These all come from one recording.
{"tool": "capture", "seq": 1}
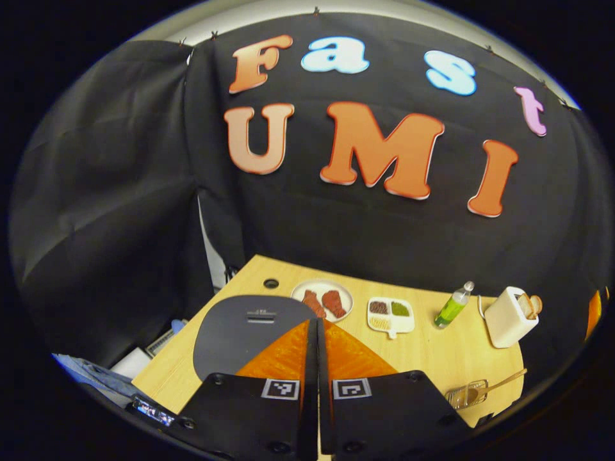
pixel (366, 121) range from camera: 52 centimetres.
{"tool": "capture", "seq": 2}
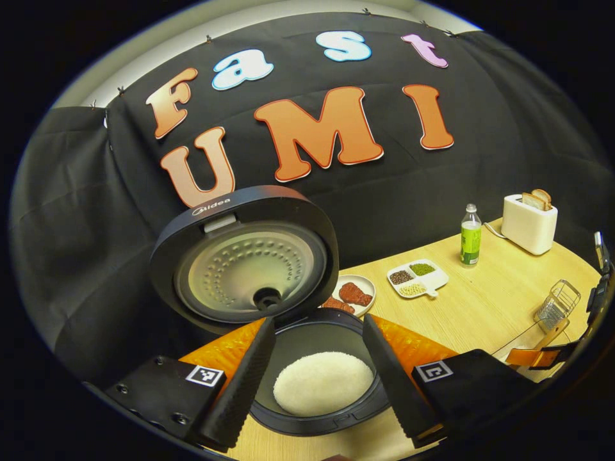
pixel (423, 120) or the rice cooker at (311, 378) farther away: Pixel (423, 120).
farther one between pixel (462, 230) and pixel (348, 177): Pixel (348, 177).
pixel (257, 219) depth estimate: 18 centimetres.
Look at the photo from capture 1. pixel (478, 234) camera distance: 53 centimetres.
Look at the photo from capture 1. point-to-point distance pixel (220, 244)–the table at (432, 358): 117 centimetres.
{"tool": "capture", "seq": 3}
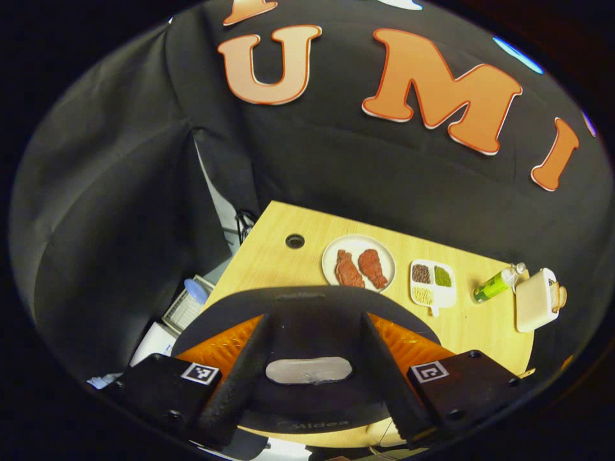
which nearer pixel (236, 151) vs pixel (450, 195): Pixel (450, 195).
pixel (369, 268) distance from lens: 53 centimetres.
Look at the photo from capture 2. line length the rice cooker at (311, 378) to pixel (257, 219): 32 centimetres.
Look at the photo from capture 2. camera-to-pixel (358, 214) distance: 66 centimetres.
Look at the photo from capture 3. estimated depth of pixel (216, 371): 6 centimetres.
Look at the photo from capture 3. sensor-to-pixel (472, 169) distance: 38 centimetres.
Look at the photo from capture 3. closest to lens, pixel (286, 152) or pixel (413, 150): Pixel (413, 150).
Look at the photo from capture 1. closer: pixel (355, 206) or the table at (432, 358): The table at (432, 358).
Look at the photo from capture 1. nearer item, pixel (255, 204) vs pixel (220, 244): Pixel (255, 204).
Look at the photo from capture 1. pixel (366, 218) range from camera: 67 centimetres.
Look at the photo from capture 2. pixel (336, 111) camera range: 53 centimetres.
